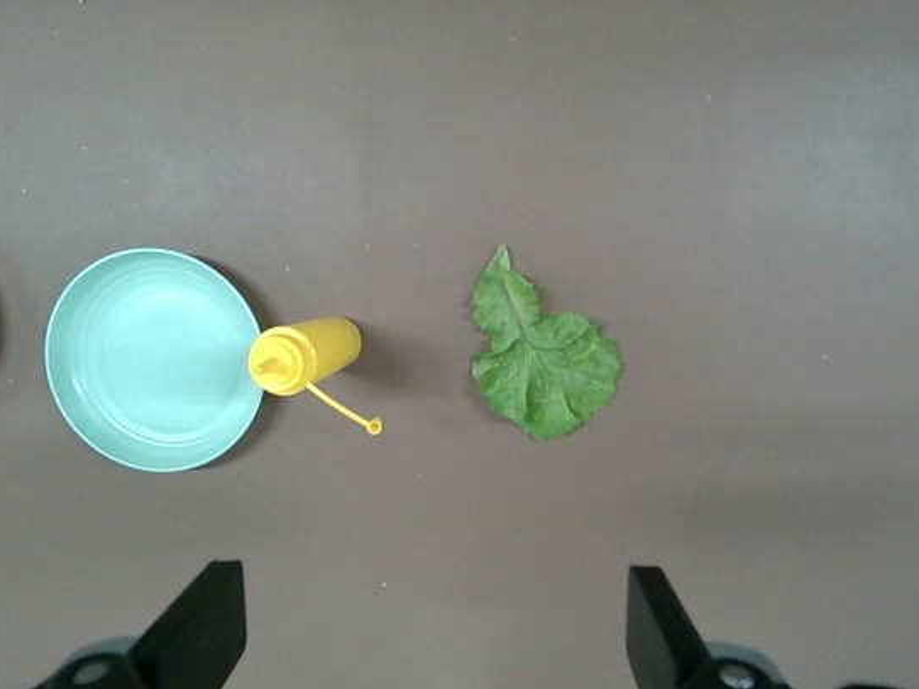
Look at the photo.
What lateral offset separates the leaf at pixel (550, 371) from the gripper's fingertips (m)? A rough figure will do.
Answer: 0.07 metres right, approximately.
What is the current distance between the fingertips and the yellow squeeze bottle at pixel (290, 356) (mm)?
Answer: 300 millimetres.
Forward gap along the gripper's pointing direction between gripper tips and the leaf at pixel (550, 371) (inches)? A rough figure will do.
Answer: 16 inches ahead.
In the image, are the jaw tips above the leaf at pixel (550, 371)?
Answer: No.
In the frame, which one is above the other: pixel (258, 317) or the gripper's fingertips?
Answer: In the frame, pixel (258, 317) is above the gripper's fingertips.
